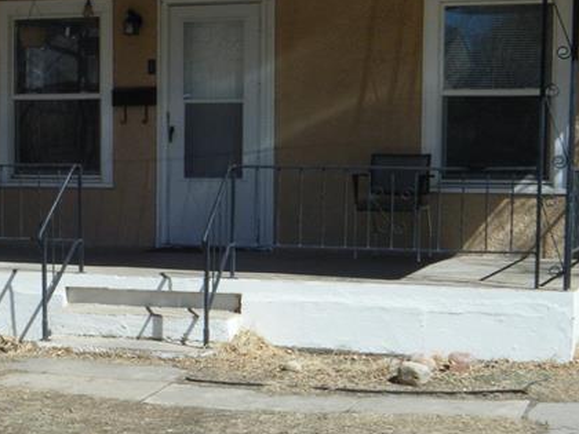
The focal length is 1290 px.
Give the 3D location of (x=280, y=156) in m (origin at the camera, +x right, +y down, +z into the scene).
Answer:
(-0.08, -0.52, 11.07)

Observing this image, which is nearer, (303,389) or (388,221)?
(303,389)

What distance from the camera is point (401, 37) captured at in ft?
35.2

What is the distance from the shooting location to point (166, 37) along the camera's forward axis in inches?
445

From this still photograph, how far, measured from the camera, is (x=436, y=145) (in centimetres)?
1074

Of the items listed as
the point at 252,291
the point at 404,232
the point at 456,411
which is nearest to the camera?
the point at 456,411

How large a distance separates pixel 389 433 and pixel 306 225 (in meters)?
4.16

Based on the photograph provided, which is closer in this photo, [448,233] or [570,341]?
[570,341]

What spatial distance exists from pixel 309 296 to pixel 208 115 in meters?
2.74

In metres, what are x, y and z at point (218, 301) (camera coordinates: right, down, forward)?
(-0.52, 0.61, 9.40)

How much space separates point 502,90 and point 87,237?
3881 millimetres

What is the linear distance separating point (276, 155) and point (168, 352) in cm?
253

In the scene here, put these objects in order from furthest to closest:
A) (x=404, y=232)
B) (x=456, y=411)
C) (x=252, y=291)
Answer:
(x=404, y=232), (x=252, y=291), (x=456, y=411)

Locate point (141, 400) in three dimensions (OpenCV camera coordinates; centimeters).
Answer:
(-90, 112, 787)

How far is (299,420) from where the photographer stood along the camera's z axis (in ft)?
24.2

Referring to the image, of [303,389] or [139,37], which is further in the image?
[139,37]

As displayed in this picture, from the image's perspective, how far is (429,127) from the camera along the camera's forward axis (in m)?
10.7

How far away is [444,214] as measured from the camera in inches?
428

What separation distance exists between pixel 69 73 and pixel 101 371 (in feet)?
12.5

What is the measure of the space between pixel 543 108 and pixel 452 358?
1.78m

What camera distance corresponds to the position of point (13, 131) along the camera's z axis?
38.5ft

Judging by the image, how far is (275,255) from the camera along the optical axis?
10.8 m

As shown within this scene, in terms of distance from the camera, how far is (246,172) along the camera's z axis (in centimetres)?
1127
